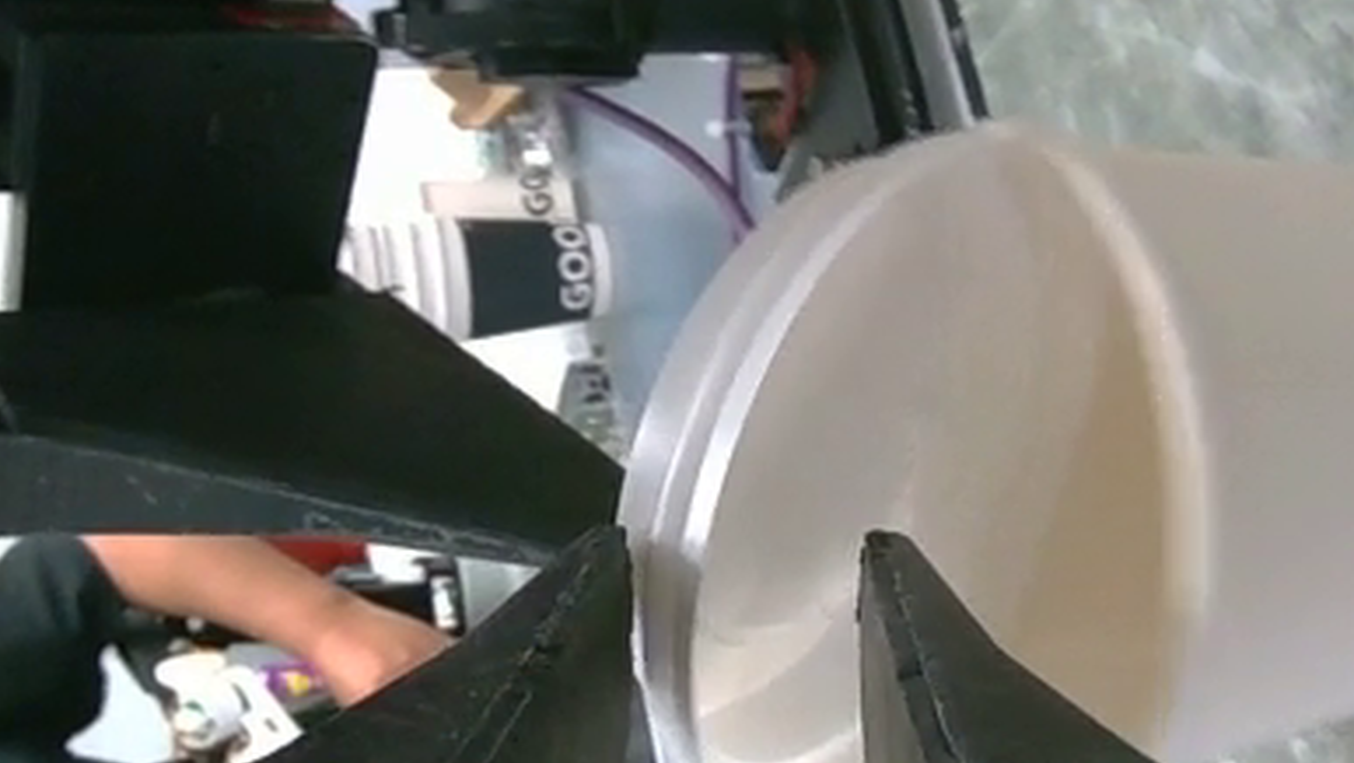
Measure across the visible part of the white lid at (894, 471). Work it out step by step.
True size ≈ 5.7 cm
Endpoints: (641, 603), (1135, 347)
Size in the image = √((1135 − 641)² + (603 − 347)²) = 556 px
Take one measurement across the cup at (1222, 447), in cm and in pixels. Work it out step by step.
True size ≈ 6.4 cm
Endpoints: (1165, 154), (1279, 735)
Size in the image = √((1279 − 1165)² + (735 − 154)²) = 592 px
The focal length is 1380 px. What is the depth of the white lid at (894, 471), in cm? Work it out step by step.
Depth = focal length × true size ÷ size in the image = 1380 × 5.7 ÷ 556 = 14.1 cm
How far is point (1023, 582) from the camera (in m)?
0.148
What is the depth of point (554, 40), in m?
0.450
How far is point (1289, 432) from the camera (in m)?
0.132
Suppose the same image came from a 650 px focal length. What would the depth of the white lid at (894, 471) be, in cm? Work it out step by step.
Depth = focal length × true size ÷ size in the image = 650 × 5.7 ÷ 556 = 6.7 cm
